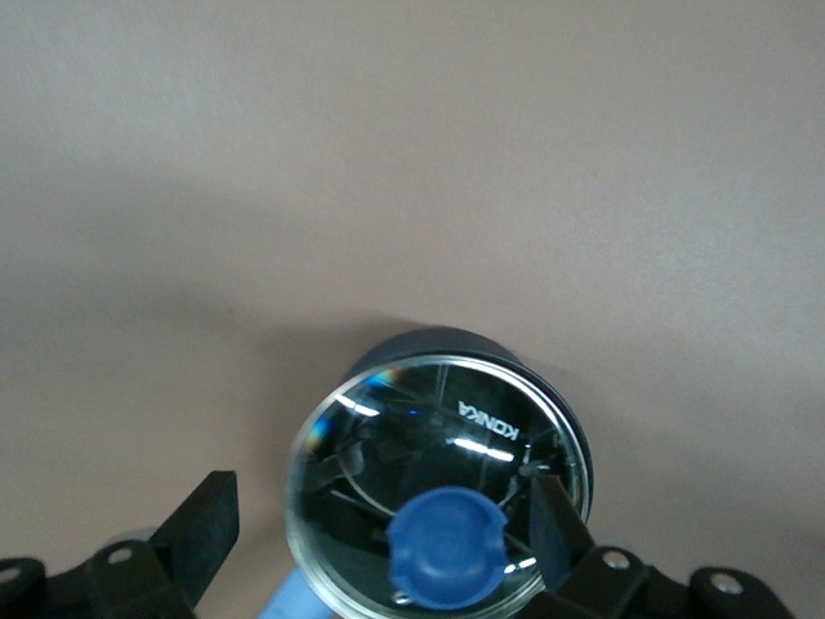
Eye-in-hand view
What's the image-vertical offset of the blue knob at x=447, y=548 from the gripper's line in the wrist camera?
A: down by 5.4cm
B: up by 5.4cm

A

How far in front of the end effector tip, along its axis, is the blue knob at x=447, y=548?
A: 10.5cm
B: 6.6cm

B

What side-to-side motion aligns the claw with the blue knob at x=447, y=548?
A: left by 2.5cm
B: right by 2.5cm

B

